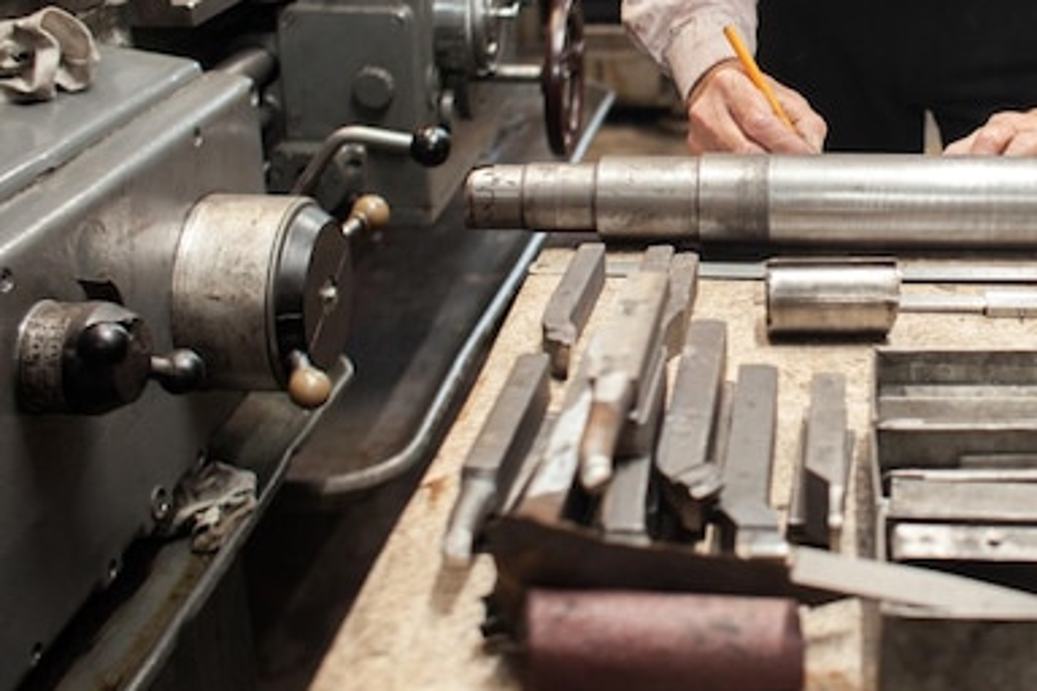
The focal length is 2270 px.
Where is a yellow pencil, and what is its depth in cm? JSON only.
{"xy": [757, 76], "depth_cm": 188.3}
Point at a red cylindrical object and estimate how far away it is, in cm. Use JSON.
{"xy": [662, 646], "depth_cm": 116.7}
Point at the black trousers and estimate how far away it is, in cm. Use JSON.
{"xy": [919, 22], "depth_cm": 221.4}
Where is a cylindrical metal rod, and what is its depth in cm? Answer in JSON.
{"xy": [865, 203], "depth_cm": 163.3}
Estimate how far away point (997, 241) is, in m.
1.658
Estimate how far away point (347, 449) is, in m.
2.311
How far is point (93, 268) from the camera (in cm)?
146.7
